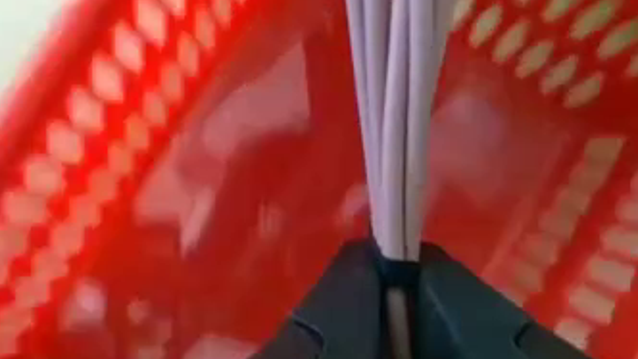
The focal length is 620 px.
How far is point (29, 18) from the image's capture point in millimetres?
154

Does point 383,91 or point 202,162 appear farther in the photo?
point 202,162

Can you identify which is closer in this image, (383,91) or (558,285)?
(383,91)

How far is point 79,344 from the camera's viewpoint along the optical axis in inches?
5.97

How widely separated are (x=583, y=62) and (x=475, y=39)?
0.026 meters

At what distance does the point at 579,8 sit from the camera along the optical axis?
0.416ft

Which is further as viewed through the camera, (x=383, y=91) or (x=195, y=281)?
(x=195, y=281)

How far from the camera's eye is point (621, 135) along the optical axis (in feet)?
0.506

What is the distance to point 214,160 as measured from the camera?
0.154 metres

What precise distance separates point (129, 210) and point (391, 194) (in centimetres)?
8.4

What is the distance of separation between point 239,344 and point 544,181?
3.47 inches

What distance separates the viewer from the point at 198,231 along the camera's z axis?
0.155m

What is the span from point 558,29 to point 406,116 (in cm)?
6.6

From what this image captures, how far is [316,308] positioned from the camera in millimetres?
78

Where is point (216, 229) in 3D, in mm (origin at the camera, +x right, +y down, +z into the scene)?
(-25, 12, 155)

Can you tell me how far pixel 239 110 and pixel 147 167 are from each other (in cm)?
2.6

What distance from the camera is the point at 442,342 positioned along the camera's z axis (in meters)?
0.072

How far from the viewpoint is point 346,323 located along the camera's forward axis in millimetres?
73

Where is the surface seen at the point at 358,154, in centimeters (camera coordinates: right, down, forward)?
(1.0, -0.6, 15.7)

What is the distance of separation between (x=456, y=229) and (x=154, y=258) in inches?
3.00

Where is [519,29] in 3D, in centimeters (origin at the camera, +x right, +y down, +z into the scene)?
(4.6, -3.5, 14.3)
